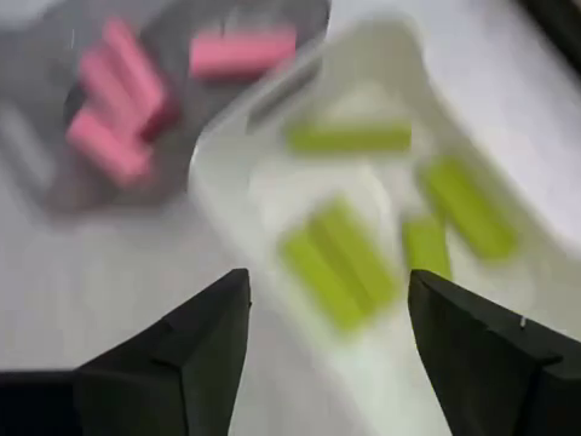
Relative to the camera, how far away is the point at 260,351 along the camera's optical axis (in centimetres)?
27.4

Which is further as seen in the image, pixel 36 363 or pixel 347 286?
pixel 36 363

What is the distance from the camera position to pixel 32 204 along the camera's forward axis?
30.9cm

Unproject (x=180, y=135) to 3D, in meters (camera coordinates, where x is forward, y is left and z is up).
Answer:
(0.285, 0.079, 0.060)

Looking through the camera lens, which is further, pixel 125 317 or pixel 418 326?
pixel 125 317

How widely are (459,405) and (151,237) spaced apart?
25.3 cm

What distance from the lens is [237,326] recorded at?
0.287 feet

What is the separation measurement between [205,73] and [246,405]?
23.3cm

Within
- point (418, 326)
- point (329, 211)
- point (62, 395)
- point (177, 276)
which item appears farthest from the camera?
point (177, 276)

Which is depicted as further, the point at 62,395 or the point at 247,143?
the point at 247,143

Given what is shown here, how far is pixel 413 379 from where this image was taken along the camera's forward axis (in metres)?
0.25

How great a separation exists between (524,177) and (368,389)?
0.17 m

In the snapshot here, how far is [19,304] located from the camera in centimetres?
30.4

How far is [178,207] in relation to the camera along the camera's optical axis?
0.29m

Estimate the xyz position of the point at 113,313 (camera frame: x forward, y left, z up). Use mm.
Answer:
(292, 132, -71)

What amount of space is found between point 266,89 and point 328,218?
9.4cm

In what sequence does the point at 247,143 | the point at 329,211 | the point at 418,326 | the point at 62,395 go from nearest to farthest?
the point at 62,395
the point at 418,326
the point at 247,143
the point at 329,211

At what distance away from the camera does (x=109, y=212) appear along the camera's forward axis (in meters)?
0.30

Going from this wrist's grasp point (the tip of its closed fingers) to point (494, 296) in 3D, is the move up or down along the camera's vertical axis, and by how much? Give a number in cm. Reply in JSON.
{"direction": "down", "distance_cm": 3.0}

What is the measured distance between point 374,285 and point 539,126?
150 millimetres

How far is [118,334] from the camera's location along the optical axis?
0.953 feet

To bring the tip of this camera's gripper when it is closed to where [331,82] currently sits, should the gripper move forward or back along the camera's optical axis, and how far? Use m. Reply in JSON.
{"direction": "forward", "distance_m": 0.115}

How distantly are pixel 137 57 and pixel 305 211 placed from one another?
156 mm

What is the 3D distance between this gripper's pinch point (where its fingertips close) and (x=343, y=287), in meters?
0.14

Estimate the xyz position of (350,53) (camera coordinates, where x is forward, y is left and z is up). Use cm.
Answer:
(21.0, -3.2, 8.8)

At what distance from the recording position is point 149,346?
2.52 inches

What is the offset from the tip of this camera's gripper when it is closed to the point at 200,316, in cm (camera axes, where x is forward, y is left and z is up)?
(-3.4, 2.9, 0.0)
